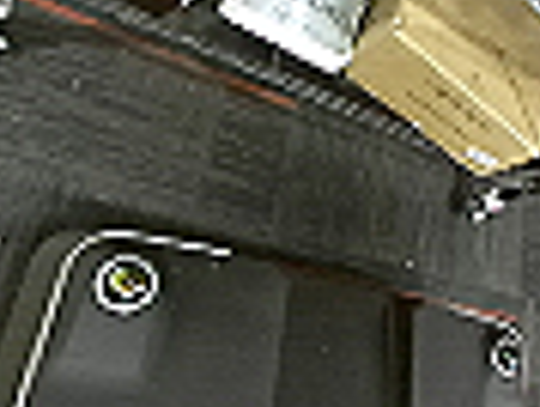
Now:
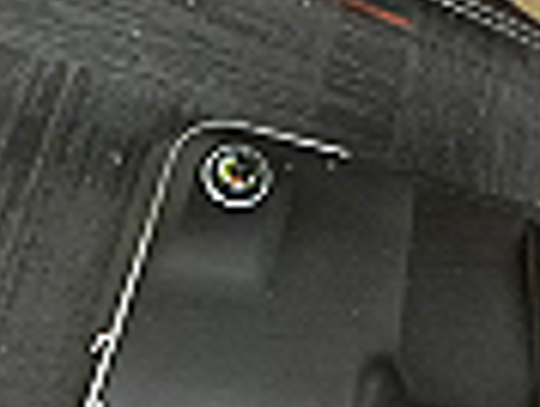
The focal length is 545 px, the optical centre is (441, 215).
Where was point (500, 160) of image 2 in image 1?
[374, 227]
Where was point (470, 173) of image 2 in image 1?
[345, 238]
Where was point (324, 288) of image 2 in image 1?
[204, 377]
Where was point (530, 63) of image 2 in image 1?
[405, 137]
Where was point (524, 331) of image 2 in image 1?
[384, 394]
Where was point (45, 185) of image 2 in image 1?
out of view
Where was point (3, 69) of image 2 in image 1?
out of view
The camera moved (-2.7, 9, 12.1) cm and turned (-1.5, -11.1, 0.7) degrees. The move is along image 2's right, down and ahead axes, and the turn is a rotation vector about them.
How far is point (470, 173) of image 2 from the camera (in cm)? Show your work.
Match in image 1: (345, 238)
Lens distortion: small
Corrected for the turn = (345, 238) rotated by (1.5, 11.1, -0.7) degrees = (452, 224)
Parallax in y = 224 − 173 = 51 px
Pixels from centre = 224 − 215 = 9 px
Depth = (focal length × move down − pixels from centre × move ahead) ÷ parallax = (545 × 9 − 9 × 12.1) ÷ 51 = (4905 − 108.9) ÷ 51 = 4796.1 ÷ 51 = 94.0 cm
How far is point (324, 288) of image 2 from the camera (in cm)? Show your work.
Match in image 1: (204, 377)
Lens distortion: small
Corrected for the turn = (204, 377) rotated by (1.5, 11.1, -0.7) degrees = (324, 354)
Parallax in y = 354 − 288 = 66 px
Pixels from centre = 354 − 215 = 139 px
Depth = (focal length × move down − pixels from centre × move ahead) ÷ parallax = (545 × 9 − 139 × 12.1) ÷ 66 = (4905 − 1681.9) ÷ 66 = 3223.1 ÷ 66 = 48.8 cm
